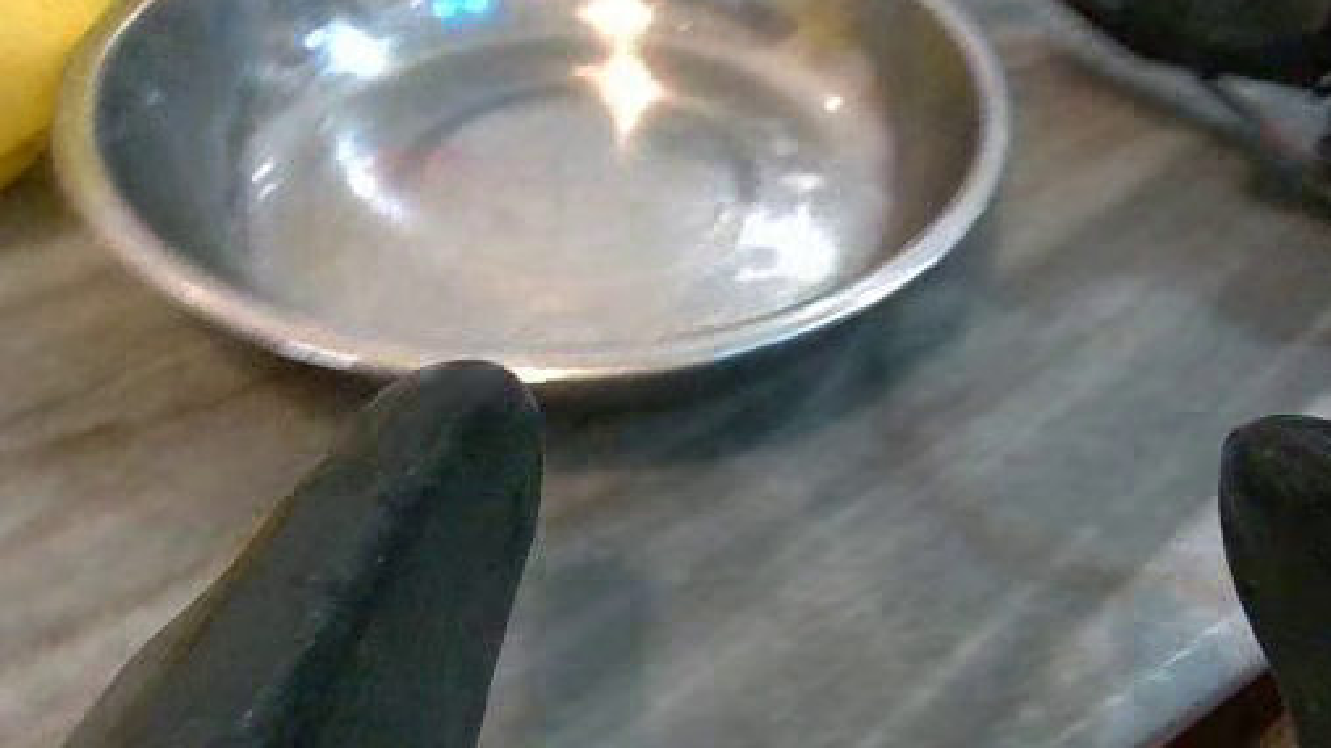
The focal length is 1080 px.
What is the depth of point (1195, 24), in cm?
23.2
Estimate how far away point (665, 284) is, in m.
0.19
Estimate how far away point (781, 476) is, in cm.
16.2
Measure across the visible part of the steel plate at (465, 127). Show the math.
True size ≈ 15.0 cm
Edge pixels: (59, 114), (1007, 146)
Apparent size = √((1007 - 59)² + (146 - 114)²) = 949 px
